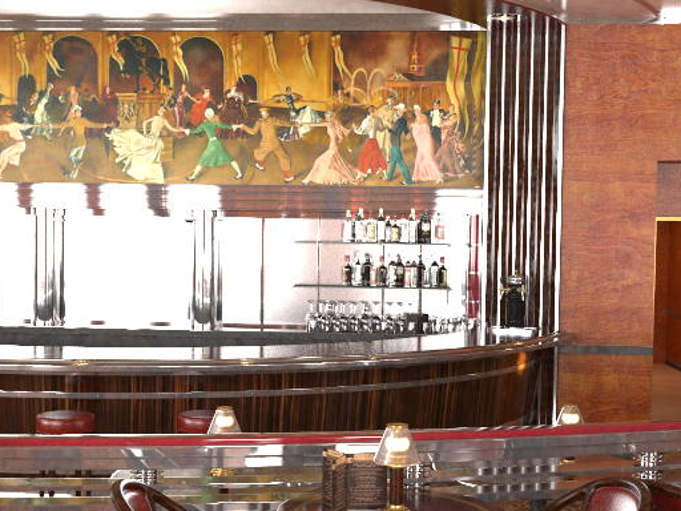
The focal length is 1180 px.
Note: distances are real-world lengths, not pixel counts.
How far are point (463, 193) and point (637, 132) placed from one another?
1496mm

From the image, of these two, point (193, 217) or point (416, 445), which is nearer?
point (416, 445)

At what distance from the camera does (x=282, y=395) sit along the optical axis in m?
7.66

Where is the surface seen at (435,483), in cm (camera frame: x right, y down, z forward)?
(66, 159, 825)

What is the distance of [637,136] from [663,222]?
7.15m

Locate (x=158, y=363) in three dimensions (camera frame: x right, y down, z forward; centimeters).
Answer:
(-112, 67, 722)

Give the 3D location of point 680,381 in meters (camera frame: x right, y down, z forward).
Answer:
(4.20, 1.56, 14.84)

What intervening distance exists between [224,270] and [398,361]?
10.1 feet

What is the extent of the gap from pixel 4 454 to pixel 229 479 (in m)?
0.66

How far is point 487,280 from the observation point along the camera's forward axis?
396 inches

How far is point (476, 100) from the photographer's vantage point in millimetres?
10122

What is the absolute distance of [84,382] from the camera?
7330 millimetres

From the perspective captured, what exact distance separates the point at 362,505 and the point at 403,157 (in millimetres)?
7085

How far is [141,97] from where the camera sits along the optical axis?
402 inches

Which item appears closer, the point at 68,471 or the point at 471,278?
the point at 68,471

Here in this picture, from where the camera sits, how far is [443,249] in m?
10.4

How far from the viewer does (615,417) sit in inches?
389

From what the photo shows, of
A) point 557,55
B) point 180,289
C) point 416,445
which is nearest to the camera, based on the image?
point 416,445

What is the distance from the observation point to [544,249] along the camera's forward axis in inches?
388

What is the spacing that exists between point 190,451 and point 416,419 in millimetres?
4962

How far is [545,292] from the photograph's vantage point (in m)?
9.87

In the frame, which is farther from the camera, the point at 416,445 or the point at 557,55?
the point at 557,55

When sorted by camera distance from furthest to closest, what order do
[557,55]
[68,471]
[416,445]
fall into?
1. [557,55]
2. [68,471]
3. [416,445]
